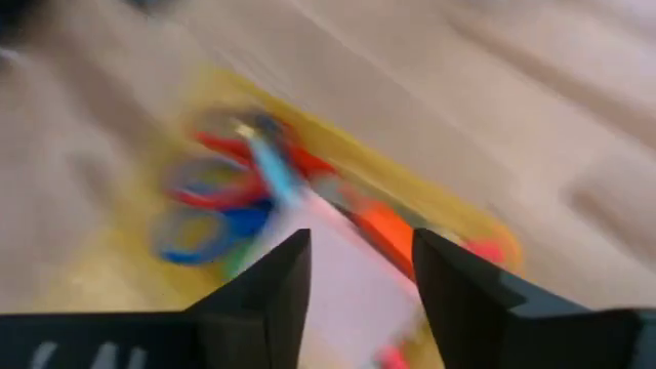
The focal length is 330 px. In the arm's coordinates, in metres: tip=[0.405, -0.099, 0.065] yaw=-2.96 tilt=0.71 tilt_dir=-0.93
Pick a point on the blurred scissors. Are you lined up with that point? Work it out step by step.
Blurred scissors: at (209, 209)
Spot straight below the gripper: (393, 249)
Error right in the picture ≈ -0.106 m
Error up in the picture ≈ 0.026 m
Picture right, in the arm's axes = (cos(yaw), sin(yaw)) = (cos(-2.96), sin(-2.96)) = (-0.984, -0.181)
Picture up, in the arm's axes = (-sin(yaw), cos(yaw)) = (0.181, -0.984)
Move = error right · picture right + error up · picture up = -0.106 · (-0.984, -0.181) + 0.026 · (0.181, -0.984) = (0.109, -0.006) m
New position = tip + move = (0.405, -0.099) + (0.109, -0.006) = (0.514, -0.105) m
Length of the move = √(0.109² + (-0.006)²) = 0.109 m
Lined up (within 0.02 m)? 0.109 ≥ 0.02, so no
